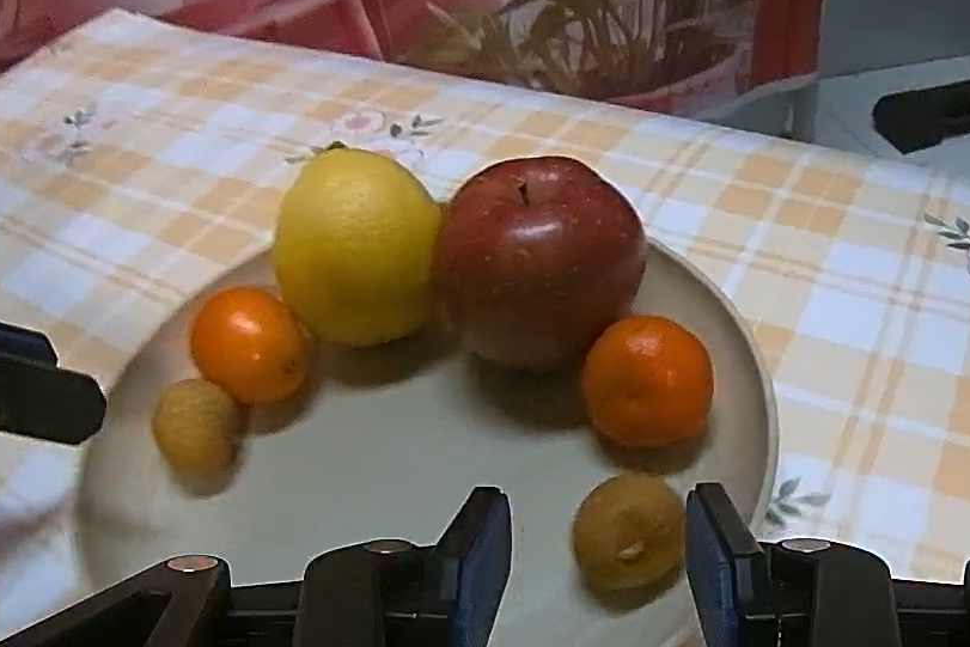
Comparing the tangerine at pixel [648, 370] with the reddish-brown apple, which is smaller in real life? the tangerine
The tangerine won't move. To reach it, does the reddish-brown apple go up or down in the image? down
Would a person carrying the lemon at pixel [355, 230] over to the reddish-brown apple have to move it toward the right or the left side of the photo? right
